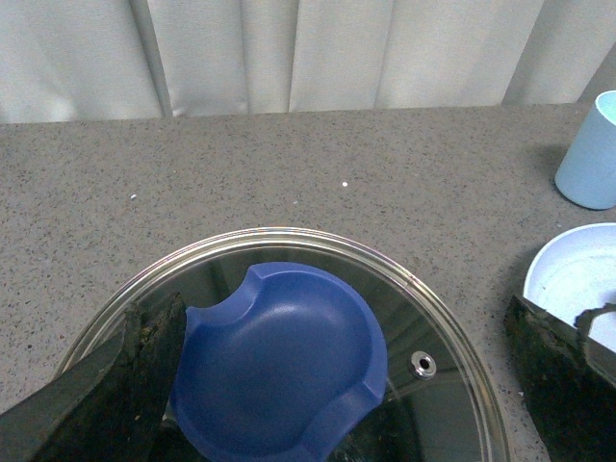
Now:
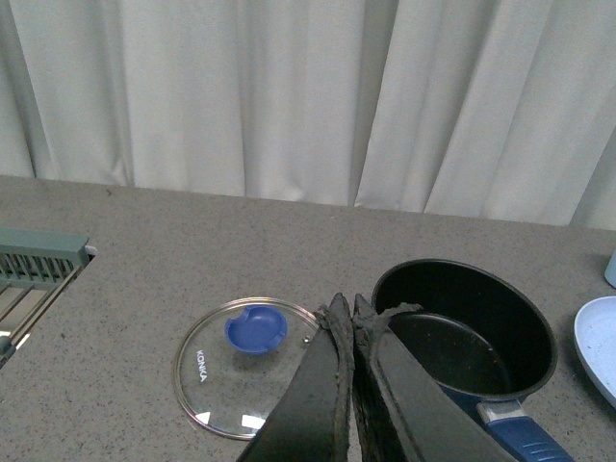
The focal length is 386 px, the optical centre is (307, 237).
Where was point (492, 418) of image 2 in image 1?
out of view
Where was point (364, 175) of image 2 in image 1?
[165, 59]
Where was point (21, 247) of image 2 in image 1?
out of view
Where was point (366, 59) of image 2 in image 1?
out of view
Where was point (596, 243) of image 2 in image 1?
[539, 129]
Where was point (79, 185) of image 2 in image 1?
out of view
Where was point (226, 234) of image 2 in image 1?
out of view
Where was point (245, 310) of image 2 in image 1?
out of view
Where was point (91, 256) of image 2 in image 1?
out of view
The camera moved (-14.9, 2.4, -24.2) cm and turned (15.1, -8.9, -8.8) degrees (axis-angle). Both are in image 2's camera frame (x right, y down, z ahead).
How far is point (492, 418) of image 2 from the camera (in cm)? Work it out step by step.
Match in image 1: out of view, so can't triangulate
Estimated depth: about 29.7 cm
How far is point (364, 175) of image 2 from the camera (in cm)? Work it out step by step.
Match in image 1: (165, 59)
Lens distortion: small
With the camera's turn undone = (165, 59) rotated by (-15.1, 8.9, 8.8) degrees = (256, 163)
Disparity in x = 256 - 364 = -108 px
Pixels from centre = 256 - 307 = -51 px
Depth = (focal length * move right - pixels from centre * move ahead) / disparity = (386 * (-14.9) - (-51) * (-24.2)) / (-108) = (-5751.4 - 1234.2) / (-108) = -6985.6 / (-108) = 64.7 cm
